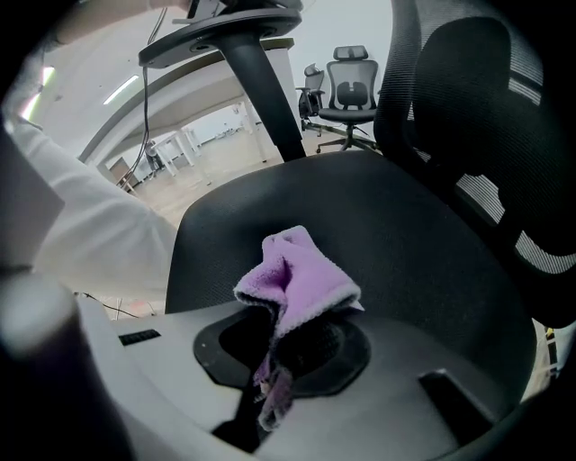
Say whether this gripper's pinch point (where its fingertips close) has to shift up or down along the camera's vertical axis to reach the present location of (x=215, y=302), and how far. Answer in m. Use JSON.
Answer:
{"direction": "down", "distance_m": 0.020}

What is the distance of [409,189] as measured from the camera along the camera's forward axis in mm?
174

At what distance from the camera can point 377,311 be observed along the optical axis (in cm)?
9.1

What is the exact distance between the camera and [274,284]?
0.298 ft

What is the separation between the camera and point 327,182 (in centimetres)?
19.1

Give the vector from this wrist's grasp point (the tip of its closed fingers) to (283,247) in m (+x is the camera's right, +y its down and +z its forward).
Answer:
(0.002, -0.038, 0.003)

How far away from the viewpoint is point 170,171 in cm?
225.7

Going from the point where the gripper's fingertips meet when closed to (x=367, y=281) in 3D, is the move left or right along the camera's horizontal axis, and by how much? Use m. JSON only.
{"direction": "right", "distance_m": 0.077}

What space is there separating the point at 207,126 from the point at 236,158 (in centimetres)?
312.4

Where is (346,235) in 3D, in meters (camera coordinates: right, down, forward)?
(0.062, 0.007, 0.138)

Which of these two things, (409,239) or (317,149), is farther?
(317,149)

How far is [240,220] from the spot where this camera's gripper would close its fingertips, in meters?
0.107

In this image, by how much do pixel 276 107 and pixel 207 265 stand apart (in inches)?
10.41

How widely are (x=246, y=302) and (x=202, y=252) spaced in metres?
0.115

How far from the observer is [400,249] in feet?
0.393

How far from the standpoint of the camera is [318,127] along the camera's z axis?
6.447ft

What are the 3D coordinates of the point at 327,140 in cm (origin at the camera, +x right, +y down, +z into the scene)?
(51.1, -117.5, 160.3)

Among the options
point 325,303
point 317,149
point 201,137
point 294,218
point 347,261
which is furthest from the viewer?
point 201,137

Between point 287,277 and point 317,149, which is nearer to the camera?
point 287,277

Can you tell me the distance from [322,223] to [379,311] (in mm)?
103

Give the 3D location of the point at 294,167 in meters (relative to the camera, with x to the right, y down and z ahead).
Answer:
(0.010, -0.107, 0.224)

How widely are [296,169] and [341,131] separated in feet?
6.993

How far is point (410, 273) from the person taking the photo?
0.337ft

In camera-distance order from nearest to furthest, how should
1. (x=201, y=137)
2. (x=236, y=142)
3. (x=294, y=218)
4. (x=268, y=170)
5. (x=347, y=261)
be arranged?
(x=347, y=261) < (x=294, y=218) < (x=268, y=170) < (x=236, y=142) < (x=201, y=137)

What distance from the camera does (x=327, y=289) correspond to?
0.077m

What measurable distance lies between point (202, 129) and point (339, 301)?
520.4 centimetres

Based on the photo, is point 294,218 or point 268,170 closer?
point 294,218
